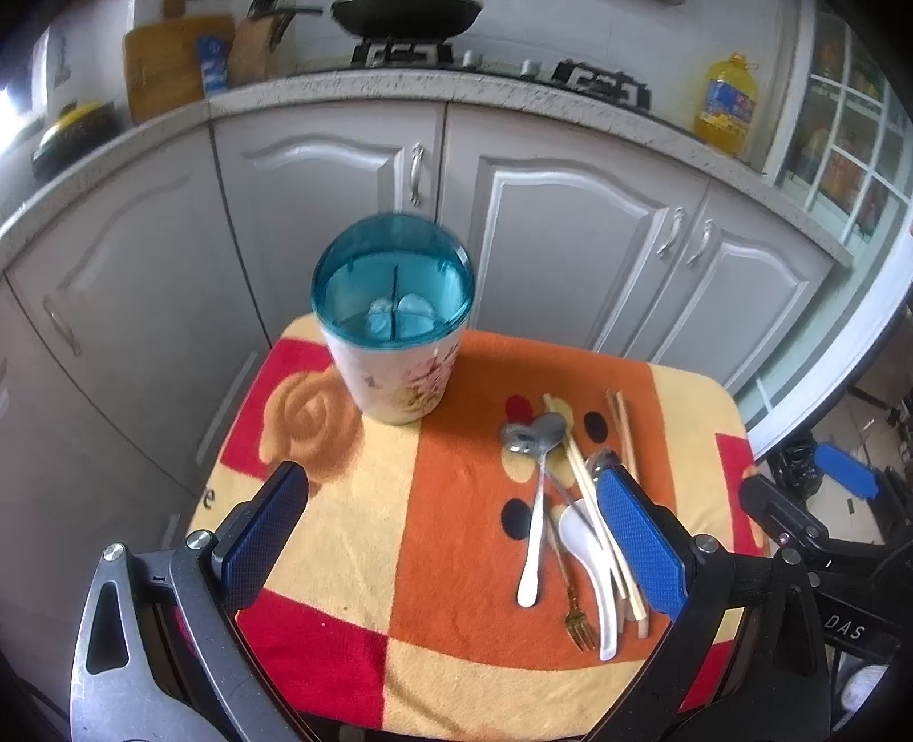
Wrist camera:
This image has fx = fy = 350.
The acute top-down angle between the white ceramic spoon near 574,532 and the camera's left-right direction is 76 deg.
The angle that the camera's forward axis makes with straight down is 40 deg.
